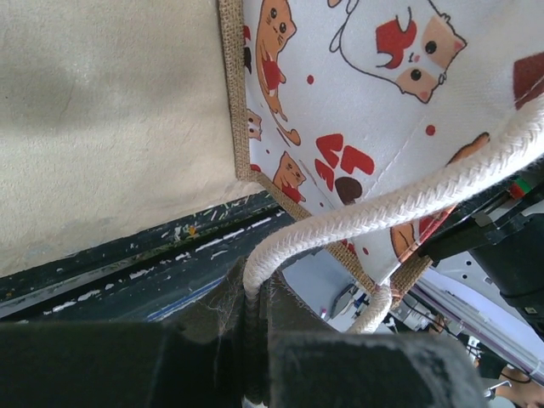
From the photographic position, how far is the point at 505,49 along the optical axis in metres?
0.08

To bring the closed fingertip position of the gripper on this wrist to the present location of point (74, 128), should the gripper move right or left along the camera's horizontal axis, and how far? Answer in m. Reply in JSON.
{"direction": "left", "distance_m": 0.087}

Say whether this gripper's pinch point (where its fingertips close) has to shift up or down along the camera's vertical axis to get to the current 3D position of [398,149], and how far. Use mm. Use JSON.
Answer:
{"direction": "up", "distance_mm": 45}

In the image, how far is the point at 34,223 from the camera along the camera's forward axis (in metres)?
0.17

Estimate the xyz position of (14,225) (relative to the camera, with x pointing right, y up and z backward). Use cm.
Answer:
(-12.8, -0.9, -16.0)

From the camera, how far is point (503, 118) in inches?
3.36

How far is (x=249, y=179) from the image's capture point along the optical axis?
0.27 metres

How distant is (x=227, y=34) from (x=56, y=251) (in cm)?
15.5

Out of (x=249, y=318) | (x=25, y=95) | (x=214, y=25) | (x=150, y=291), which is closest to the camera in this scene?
(x=249, y=318)

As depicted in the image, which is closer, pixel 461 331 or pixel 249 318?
pixel 249 318

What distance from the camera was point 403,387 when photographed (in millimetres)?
29

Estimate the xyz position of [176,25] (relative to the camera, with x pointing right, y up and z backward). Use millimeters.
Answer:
(-49, 90, -162)

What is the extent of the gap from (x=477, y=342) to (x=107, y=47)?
2.998 feet

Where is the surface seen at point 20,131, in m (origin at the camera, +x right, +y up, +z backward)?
(-0.109, 0.032, -0.139)

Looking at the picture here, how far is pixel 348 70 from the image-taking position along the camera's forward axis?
0.12 metres

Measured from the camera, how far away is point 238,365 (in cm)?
7.2

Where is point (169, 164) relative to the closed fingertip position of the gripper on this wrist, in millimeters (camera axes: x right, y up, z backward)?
(-60, 52, -62)

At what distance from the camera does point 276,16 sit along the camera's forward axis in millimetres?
145

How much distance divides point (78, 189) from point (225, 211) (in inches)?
5.43

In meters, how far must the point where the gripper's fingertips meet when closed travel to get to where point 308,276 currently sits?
0.43

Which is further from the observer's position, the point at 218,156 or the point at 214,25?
the point at 218,156

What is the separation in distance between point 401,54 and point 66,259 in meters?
0.22

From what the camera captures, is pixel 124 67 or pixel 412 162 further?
pixel 124 67

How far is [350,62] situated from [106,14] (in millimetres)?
104

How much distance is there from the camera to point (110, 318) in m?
0.25

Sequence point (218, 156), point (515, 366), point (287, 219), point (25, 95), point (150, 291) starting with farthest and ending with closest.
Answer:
point (515, 366), point (287, 219), point (150, 291), point (218, 156), point (25, 95)

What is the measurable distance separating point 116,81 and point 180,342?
15.4cm
